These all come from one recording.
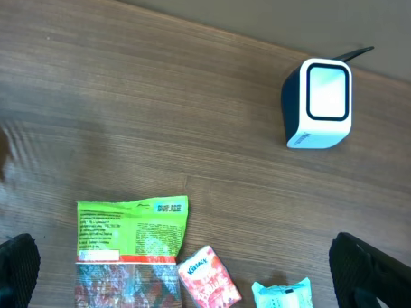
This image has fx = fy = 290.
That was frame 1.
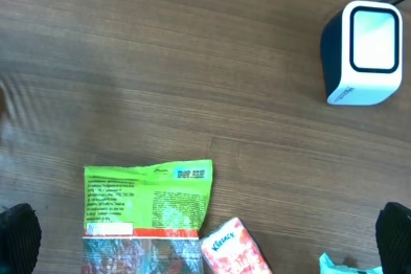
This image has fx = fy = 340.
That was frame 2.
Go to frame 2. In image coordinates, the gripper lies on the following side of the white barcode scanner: left.
